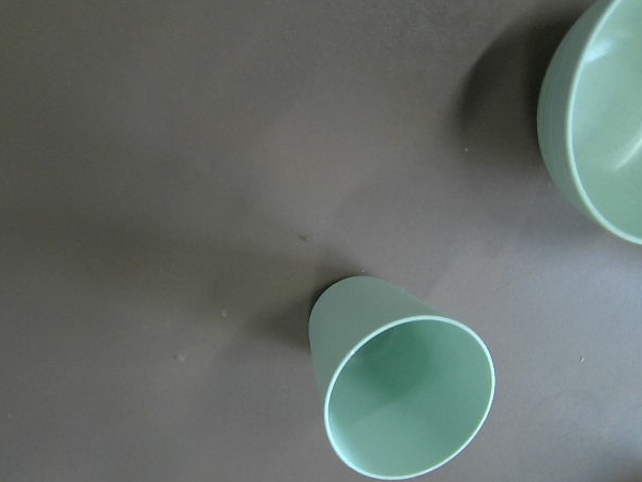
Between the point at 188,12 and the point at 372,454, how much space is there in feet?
0.72

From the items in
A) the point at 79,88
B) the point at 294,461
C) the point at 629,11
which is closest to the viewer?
the point at 79,88

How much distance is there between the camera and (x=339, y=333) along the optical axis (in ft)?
0.70

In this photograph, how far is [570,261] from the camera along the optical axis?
12.11 inches

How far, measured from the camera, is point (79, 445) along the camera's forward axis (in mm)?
269

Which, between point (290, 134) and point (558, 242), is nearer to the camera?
point (290, 134)

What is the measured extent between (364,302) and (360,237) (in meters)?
0.05

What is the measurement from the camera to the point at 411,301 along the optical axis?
224mm

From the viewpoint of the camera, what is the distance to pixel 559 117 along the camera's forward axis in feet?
0.73

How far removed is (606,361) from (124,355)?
0.31 meters

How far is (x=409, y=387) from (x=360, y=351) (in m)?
0.04

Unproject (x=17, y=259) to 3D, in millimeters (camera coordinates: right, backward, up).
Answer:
(-147, -238, -9)

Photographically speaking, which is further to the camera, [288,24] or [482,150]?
[482,150]

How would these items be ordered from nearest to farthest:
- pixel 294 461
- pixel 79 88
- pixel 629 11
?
pixel 79 88 < pixel 629 11 < pixel 294 461

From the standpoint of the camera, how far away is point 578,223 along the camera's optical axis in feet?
0.99

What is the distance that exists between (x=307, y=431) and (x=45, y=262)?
6.85 inches

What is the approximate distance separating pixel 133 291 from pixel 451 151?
185 millimetres

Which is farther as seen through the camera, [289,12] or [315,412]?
[315,412]

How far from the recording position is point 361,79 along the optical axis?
0.25 m

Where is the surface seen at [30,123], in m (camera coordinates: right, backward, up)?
(-0.132, -0.224, 0.053)

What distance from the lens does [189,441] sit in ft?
0.93

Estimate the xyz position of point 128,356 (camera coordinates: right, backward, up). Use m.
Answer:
(-0.102, -0.262, -0.061)

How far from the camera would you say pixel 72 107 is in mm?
226
